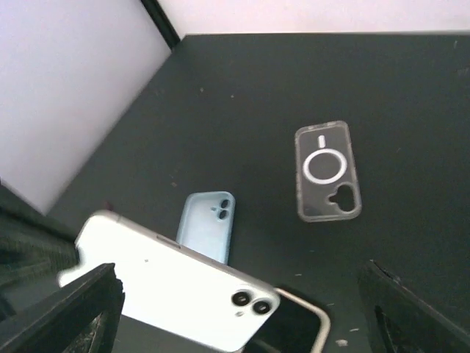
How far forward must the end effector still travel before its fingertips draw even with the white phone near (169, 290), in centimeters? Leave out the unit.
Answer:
6.7
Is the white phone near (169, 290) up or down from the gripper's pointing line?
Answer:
down
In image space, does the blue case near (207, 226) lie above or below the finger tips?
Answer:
Above.
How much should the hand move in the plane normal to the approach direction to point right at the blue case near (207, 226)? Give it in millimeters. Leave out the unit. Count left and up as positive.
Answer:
[44, -175]
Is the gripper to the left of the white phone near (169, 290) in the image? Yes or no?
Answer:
No.
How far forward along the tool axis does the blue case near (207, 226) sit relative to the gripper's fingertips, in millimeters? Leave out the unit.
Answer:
275
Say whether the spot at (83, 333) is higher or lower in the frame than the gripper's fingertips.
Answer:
Lower.
